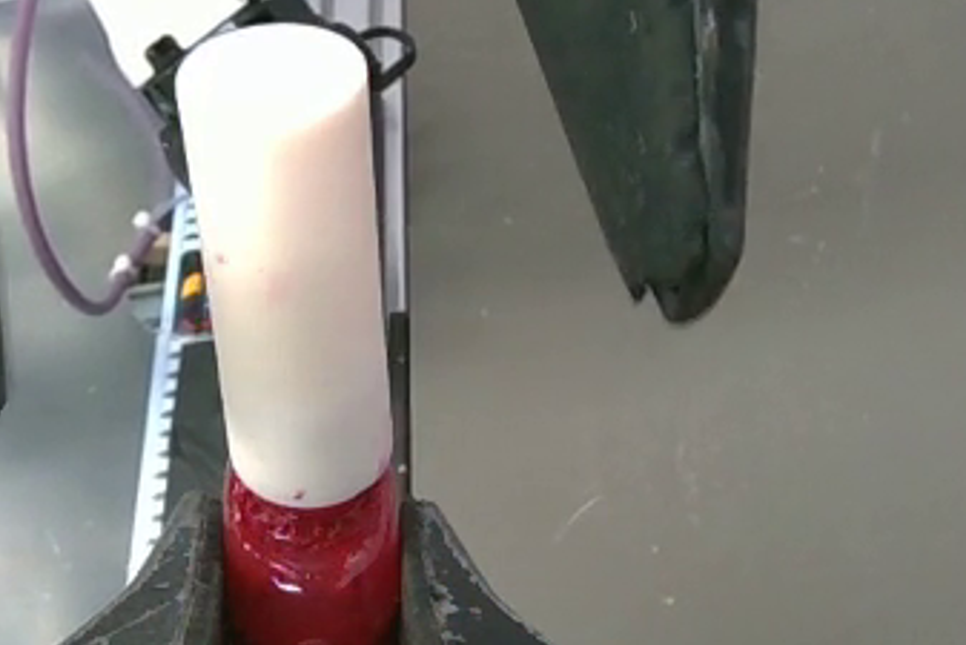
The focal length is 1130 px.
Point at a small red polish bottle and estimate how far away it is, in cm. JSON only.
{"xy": [270, 93], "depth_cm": 8.2}
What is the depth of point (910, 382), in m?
0.446
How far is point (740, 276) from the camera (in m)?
0.493
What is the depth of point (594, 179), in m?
0.109
